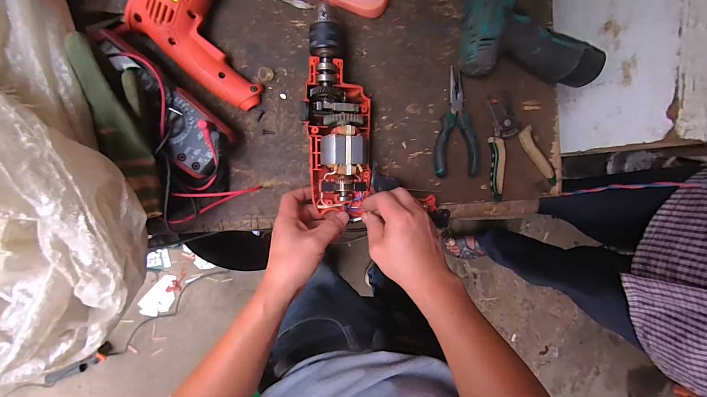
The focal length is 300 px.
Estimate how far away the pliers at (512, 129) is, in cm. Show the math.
Edges: (487, 96), (553, 185)
Physical span parallel to the image plane ~ 16.5 cm
Span in pixels = sqrt((553 - 487)**2 + (185 - 96)**2) = 111 px
Distance from the camera = focal length * physical span / span in pixels = 300 * 16.5 / 111 = 44.6 cm
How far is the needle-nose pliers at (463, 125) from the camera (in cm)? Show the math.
Edges: (451, 65), (474, 176)
Physical span parallel to the image plane ~ 16.6 cm
Span in pixels = sqrt((474 - 451)**2 + (176 - 65)**2) = 113 px
Distance from the camera = focal length * physical span / span in pixels = 300 * 16.6 / 113 = 44.1 cm
